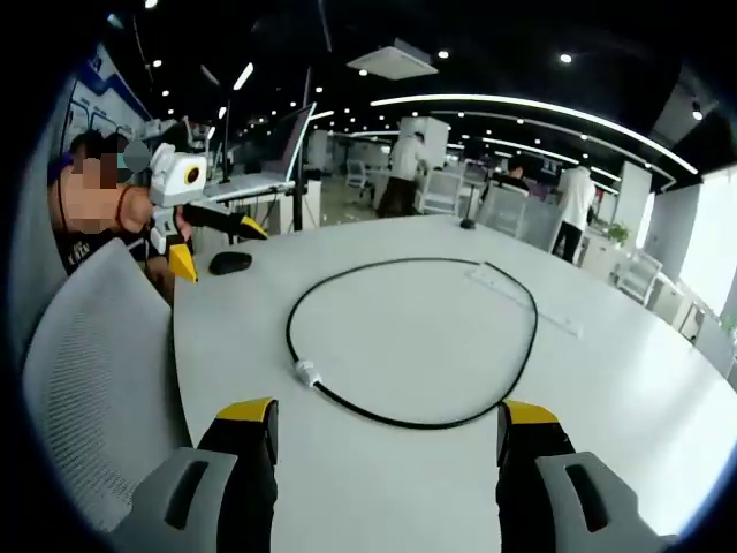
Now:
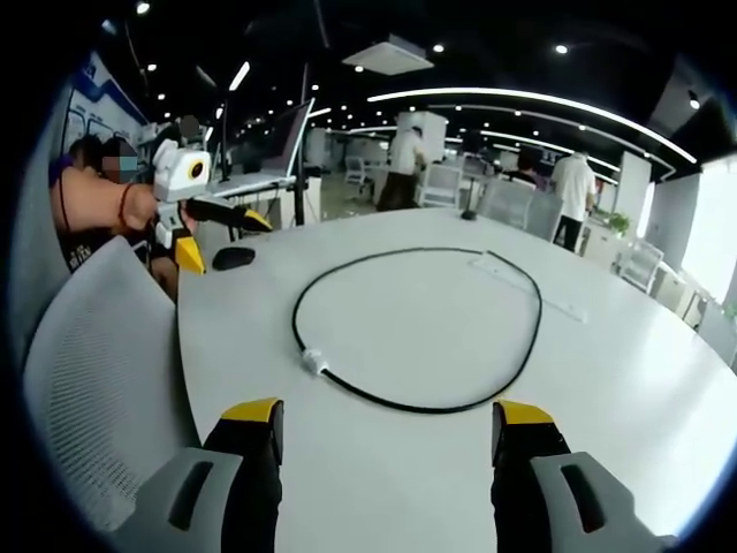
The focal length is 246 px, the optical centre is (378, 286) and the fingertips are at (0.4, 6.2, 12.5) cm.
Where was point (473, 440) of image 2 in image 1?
[467, 454]
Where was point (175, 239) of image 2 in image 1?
[169, 245]
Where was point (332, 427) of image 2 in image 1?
[323, 441]
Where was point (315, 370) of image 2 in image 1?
[308, 383]
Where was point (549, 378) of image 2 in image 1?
[546, 390]
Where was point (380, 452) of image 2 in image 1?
[370, 467]
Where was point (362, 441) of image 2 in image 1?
[352, 456]
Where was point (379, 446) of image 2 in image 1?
[370, 461]
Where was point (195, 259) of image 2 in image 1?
[187, 267]
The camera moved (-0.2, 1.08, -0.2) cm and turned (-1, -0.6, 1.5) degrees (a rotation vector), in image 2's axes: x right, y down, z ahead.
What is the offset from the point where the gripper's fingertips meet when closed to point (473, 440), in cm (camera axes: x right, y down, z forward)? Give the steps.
Same point in image 1: (467, 454)
Lens distortion: too large to triangulate
Depth: about 18.5 cm
Right of the camera: about 9.0 cm
Down from the camera: about 14.5 cm
From the fingertips = (right, down, depth) - fingertips = (9.0, 14.5, 18.5) - (0.4, 6.2, 12.5) = (8.6, 8.3, 6.0) cm
Would the fingertips close on that exact spot? no
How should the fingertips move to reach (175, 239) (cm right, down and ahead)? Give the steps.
Same point in image 1: (169, 245)
Lens distortion: too large to triangulate
Depth: about 18.4 cm
Right of the camera: about -20.8 cm
Down from the camera: about -4.9 cm
From the fingertips = (right, down, depth) - fingertips = (-20.8, -4.9, 18.4) - (0.4, 6.2, 12.5) = (-21.2, -11.1, 5.9) cm
Would the fingertips close on that exact spot? no
